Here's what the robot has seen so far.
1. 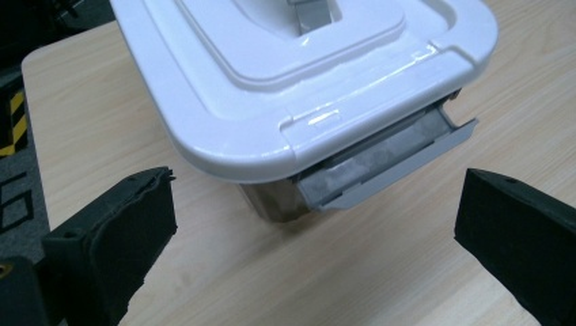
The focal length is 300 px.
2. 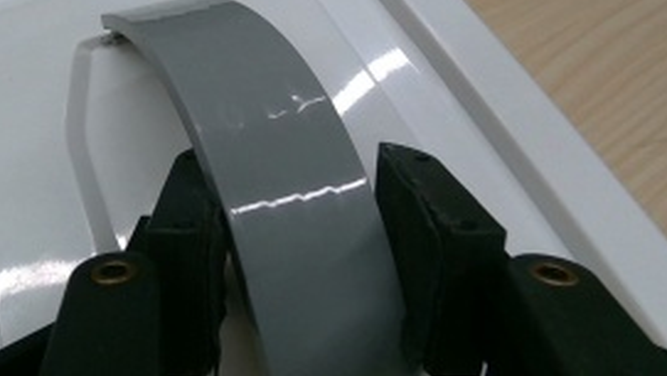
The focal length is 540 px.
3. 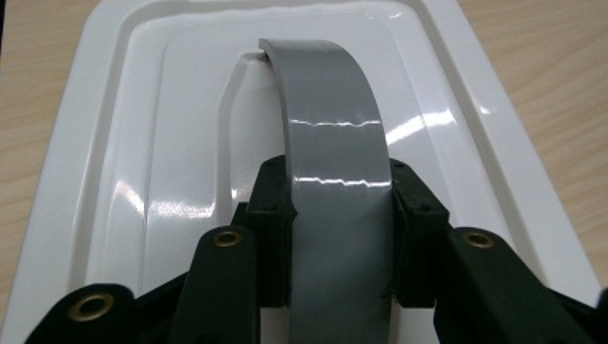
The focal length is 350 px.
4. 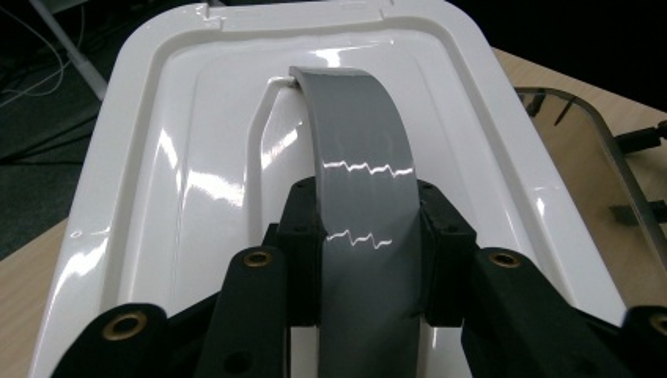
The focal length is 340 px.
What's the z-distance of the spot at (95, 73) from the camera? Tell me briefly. Depth: 153.1 cm.
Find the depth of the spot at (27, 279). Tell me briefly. 34.4 cm from the camera.
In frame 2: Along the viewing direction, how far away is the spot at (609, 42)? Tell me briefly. It's about 33.5 cm away.
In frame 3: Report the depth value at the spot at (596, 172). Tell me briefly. About 17.0 cm from the camera.
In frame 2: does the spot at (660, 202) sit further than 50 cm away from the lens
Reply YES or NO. NO
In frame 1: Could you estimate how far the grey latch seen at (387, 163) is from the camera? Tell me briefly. Estimated at 14.1 cm.
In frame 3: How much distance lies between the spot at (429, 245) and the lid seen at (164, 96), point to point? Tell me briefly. Around 15.4 cm, point to point.
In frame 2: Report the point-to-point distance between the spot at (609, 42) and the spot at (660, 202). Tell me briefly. About 10.3 cm.
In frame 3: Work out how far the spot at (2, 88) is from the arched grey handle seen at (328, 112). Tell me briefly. It comes to 18.6 cm.
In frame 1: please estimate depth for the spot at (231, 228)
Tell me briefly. 23.8 cm from the camera.
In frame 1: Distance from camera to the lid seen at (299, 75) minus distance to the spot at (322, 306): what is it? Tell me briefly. Something like -7.4 cm.
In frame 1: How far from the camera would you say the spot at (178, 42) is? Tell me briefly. The camera is 15.3 cm from the spot at (178, 42).
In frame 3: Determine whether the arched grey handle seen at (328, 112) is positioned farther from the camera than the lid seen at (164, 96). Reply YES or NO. NO
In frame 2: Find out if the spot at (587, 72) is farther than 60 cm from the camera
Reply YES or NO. NO
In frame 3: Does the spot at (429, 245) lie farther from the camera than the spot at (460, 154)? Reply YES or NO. NO
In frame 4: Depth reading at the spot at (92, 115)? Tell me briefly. Estimated at 141.6 cm.
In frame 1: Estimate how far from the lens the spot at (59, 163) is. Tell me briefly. Approximately 28.1 cm.
